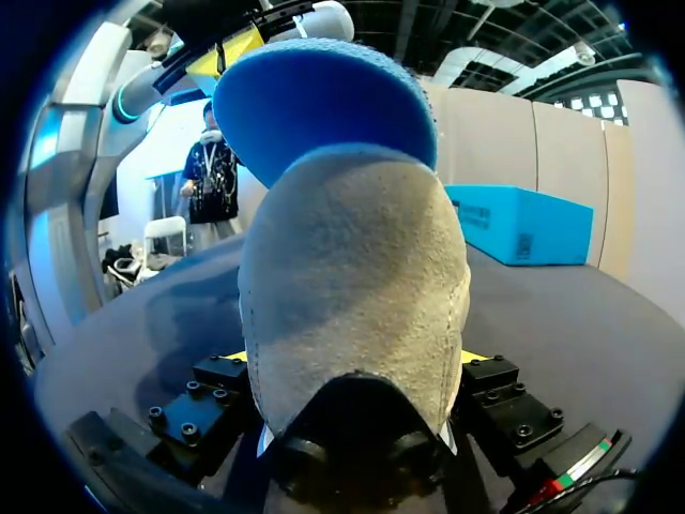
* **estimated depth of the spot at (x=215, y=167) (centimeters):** 123
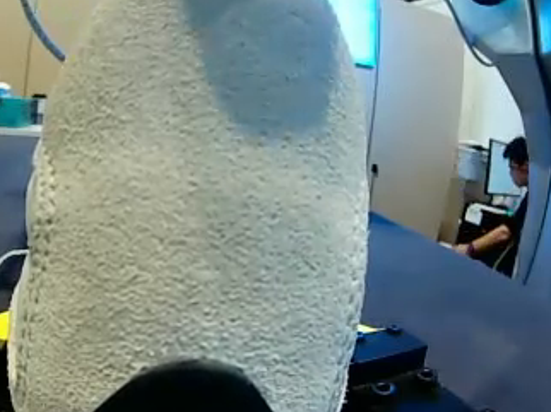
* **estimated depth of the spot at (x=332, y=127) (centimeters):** 6
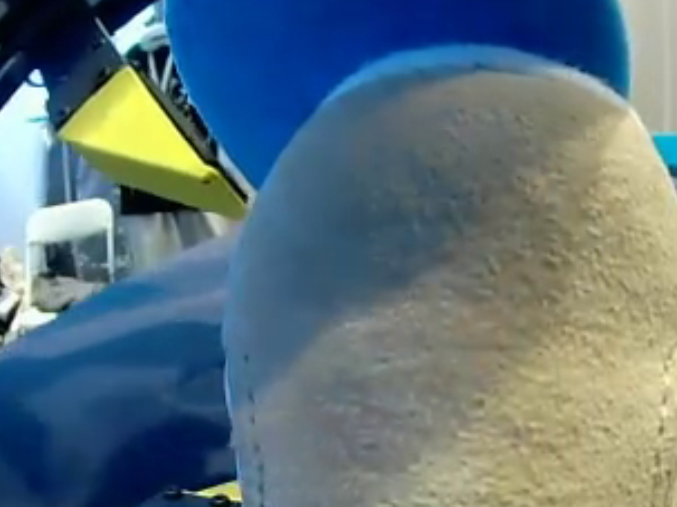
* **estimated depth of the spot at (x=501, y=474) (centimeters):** 5
